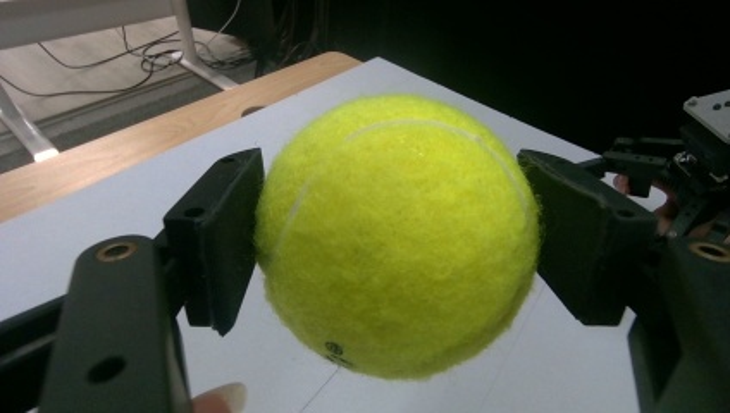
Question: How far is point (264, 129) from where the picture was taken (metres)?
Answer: 0.455 metres.

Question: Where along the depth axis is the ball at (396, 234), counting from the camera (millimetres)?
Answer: 56 millimetres.

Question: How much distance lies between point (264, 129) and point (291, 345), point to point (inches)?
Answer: 10.9 inches.

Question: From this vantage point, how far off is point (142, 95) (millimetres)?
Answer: 1704 millimetres.

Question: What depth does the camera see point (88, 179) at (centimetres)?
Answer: 39.7 centimetres.

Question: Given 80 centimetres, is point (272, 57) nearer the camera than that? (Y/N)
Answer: N.

